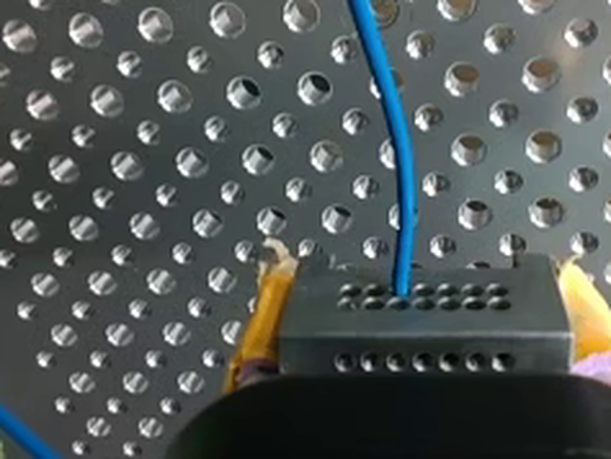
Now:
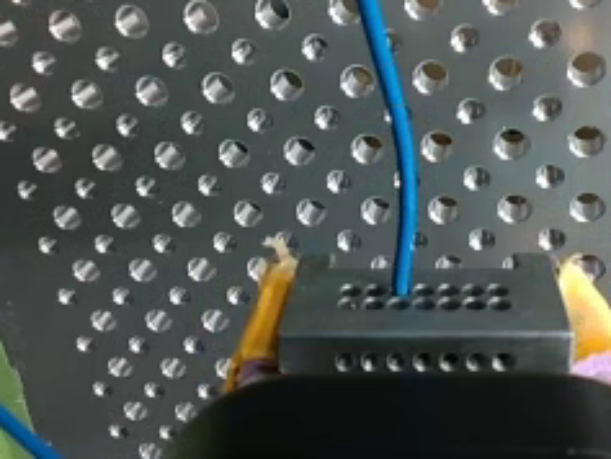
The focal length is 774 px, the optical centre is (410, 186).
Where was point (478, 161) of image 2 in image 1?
[444, 167]
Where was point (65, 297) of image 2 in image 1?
[24, 312]
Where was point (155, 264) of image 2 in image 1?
[115, 277]
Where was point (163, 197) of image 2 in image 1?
[124, 208]
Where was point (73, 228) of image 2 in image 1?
[31, 241]
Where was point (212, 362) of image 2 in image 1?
[175, 376]
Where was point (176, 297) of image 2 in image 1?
[136, 311]
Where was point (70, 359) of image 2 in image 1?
[32, 376]
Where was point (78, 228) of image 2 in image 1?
[36, 241]
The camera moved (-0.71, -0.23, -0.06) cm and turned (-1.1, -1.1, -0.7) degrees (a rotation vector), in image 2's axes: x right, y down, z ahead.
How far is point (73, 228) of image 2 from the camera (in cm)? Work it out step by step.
In image 1: (31, 241)
Lens distortion: small
Without the rotation = (31, 241) rotated by (1.1, 1.1, 0.7) degrees = (49, 221)
Disparity in x = 49 - 73 = -24 px
Pixels from centre = 49 - 410 = -361 px
Depth = (focal length * move right - pixels from centre * move ahead) / disparity = (774 * (-0.71) - (-361) * (-0.06)) / (-24) = (-549.54 - 21.66) / (-24) = -571.2 / (-24) = 23.8 cm
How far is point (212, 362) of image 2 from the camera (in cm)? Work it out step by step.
In image 1: (175, 376)
Lens distortion: small
Without the rotation = (175, 376) rotated by (1.1, 1.1, 0.7) degrees = (190, 357)
Disparity in x = 190 - 212 = -22 px
Pixels from centre = 190 - 410 = -220 px
Depth = (focal length * move right - pixels from centre * move ahead) / disparity = (774 * (-0.71) - (-220) * (-0.06)) / (-22) = (-549.54 - 13.2) / (-22) = -562.74 / (-22) = 25.6 cm
